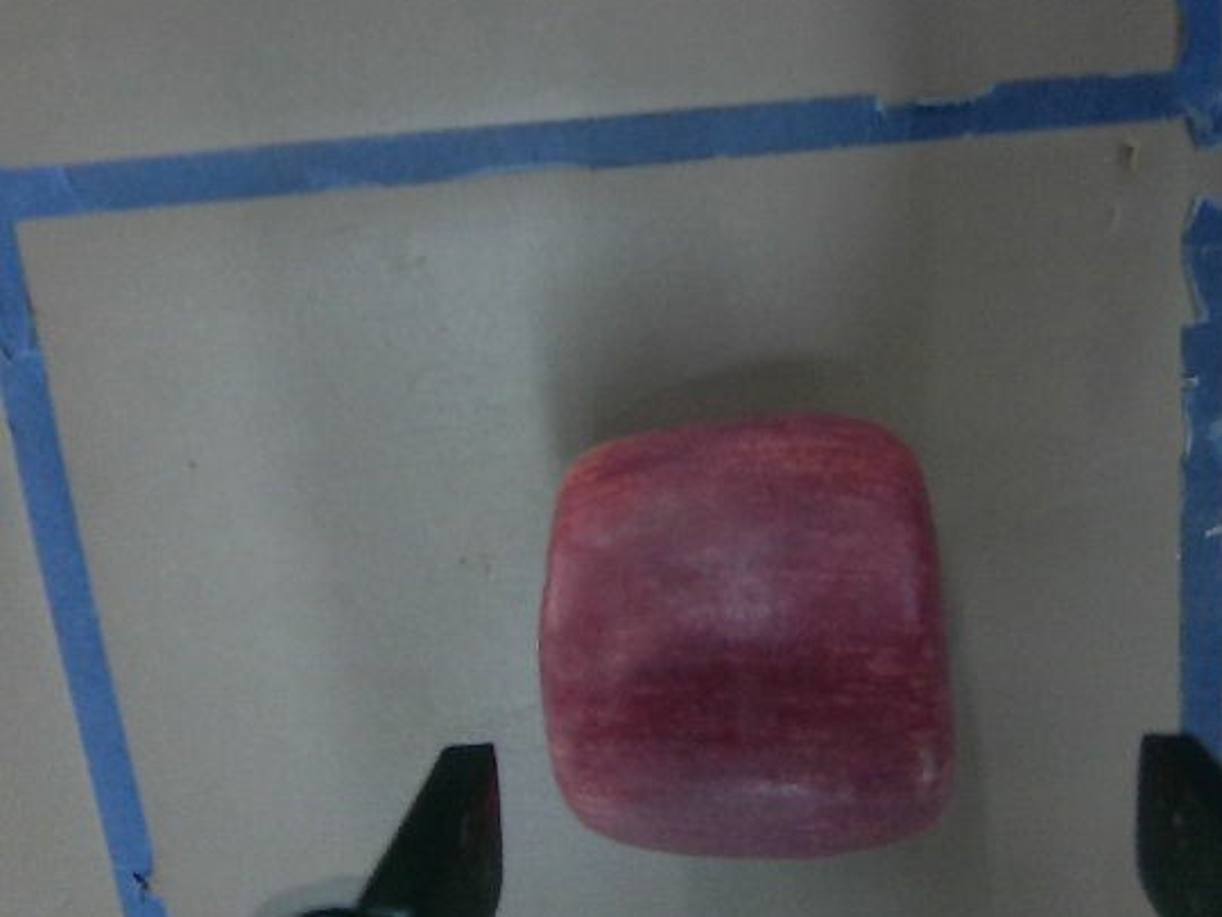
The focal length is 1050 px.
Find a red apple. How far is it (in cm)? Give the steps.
Location: (741, 637)
Edge pixels: (720, 425), (762, 855)
Apparent size = √((762 - 720)² + (855 - 425)²) = 432 px
Real size ≈ 7.0 cm
Distance = focal length · real size / apparent size = 1050 · 7.0 / 432 = 17.0 cm
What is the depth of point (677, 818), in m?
0.166
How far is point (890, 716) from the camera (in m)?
0.161
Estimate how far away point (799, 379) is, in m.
0.216
